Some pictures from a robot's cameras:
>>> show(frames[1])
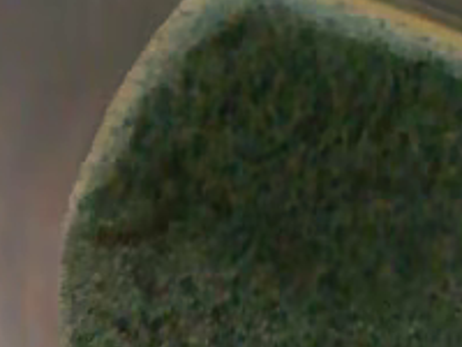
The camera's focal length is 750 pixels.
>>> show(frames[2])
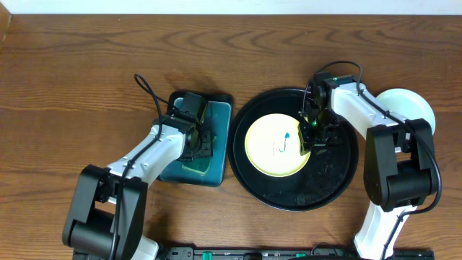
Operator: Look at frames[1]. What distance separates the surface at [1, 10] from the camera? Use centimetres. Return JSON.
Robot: {"value_cm": 8.6}
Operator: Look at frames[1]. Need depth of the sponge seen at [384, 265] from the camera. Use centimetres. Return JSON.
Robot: {"value_cm": 7.8}
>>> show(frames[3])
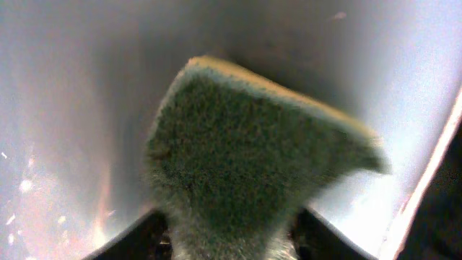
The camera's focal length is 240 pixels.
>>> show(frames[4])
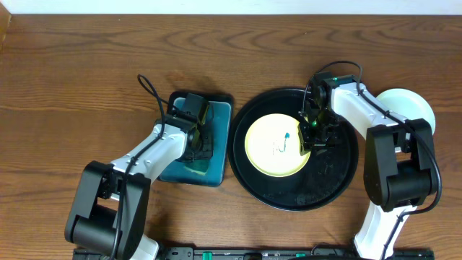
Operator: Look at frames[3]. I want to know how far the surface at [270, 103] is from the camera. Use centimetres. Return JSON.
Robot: {"value_cm": 7.3}
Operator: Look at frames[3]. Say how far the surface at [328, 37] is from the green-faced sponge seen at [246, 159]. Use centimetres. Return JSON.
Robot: {"value_cm": 4.7}
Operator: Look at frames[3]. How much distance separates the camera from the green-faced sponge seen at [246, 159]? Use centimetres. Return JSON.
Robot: {"value_cm": 7.5}
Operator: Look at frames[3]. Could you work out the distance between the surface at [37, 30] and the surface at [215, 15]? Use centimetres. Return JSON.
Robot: {"value_cm": 5.2}
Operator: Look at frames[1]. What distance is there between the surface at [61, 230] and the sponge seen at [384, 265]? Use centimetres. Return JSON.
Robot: {"value_cm": 4.0}
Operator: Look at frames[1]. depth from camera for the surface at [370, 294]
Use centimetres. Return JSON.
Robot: {"value_cm": 7.9}
